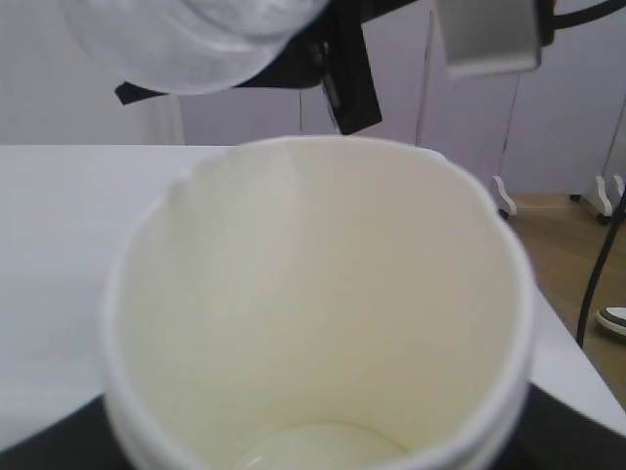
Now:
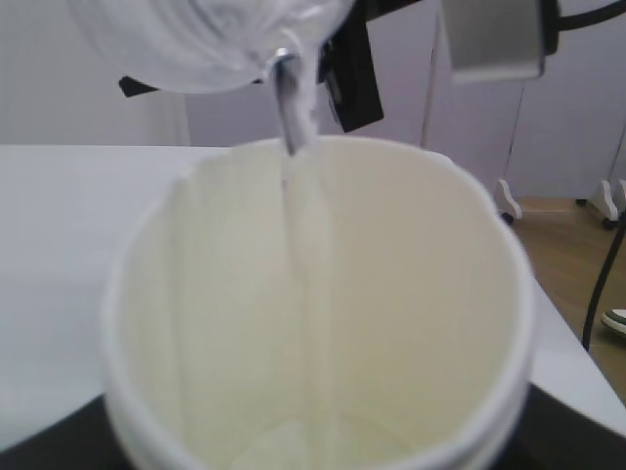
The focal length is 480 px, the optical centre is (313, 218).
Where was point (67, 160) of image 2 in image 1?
[62, 165]
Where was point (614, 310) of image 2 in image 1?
[608, 309]
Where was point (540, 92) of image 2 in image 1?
[533, 89]
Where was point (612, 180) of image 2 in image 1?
[606, 176]
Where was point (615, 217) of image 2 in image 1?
[609, 213]
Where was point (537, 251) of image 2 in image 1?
[532, 247]
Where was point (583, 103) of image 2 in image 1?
[576, 99]
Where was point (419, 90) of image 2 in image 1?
[412, 89]
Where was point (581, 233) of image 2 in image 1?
[575, 229]
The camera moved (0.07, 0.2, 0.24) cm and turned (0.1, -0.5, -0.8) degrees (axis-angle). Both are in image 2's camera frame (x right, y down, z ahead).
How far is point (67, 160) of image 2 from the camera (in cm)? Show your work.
Same point in image 1: (62, 165)
Lens distortion: small
With the camera's turn undone = (62, 165) rotated by (-0.1, 0.5, 0.8) degrees = (68, 163)
Disparity in y = 163 - 160 = 3 px, too small to triangulate
Estimated depth ≈ 46.0 cm
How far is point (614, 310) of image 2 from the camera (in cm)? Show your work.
Same point in image 1: (608, 309)
Lens distortion: small
With the camera's turn undone = (608, 309) rotated by (-0.1, 0.5, 0.8) degrees = (613, 315)
Disparity in y = 315 - 310 = 5 px, too small to triangulate
Estimated depth ≈ 132.8 cm
